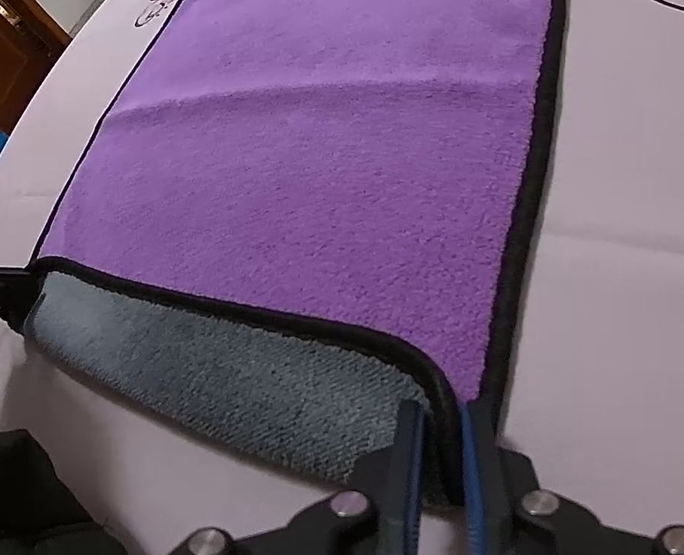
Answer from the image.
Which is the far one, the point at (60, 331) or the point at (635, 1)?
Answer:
the point at (60, 331)
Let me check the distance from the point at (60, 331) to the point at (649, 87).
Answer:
12.1 inches
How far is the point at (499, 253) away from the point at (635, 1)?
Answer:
6.4 inches
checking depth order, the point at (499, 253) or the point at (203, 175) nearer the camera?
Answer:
the point at (499, 253)
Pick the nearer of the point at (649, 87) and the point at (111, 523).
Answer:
the point at (649, 87)
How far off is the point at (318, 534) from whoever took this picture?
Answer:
2.8 inches
